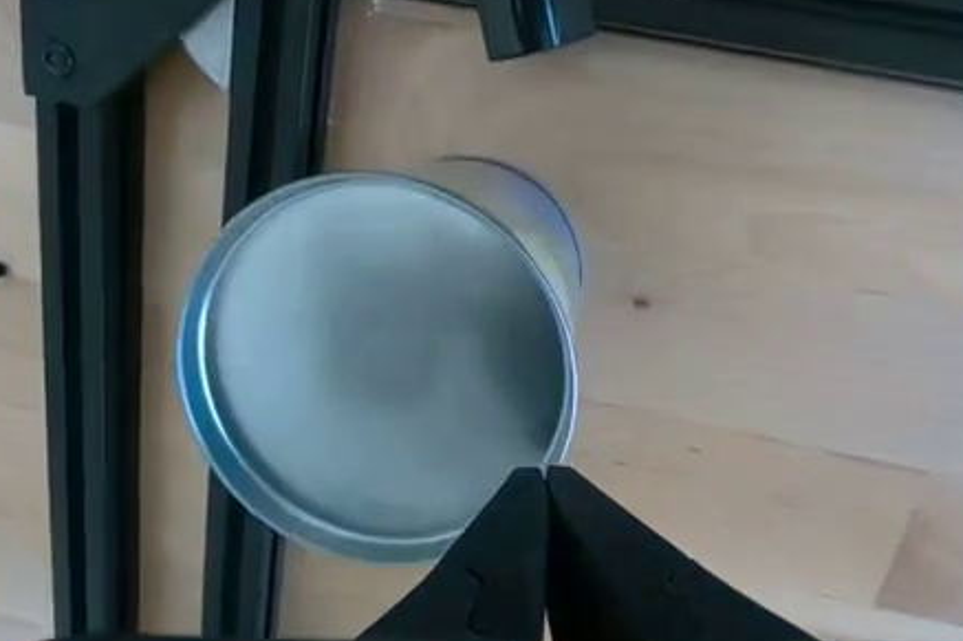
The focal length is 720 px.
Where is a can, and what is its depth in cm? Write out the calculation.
Position in the image: (380, 351)
Edges: (379, 172), (379, 560)
Span in pixels = 560 - 172 = 388 px
Physical span ≈ 6.7 cm
Distance = focal length × physical span / span in pixels = 720 × 6.7 / 388 = 12.4 cm
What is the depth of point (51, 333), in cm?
21.4
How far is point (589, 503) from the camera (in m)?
0.091
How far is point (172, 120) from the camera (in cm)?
20.7
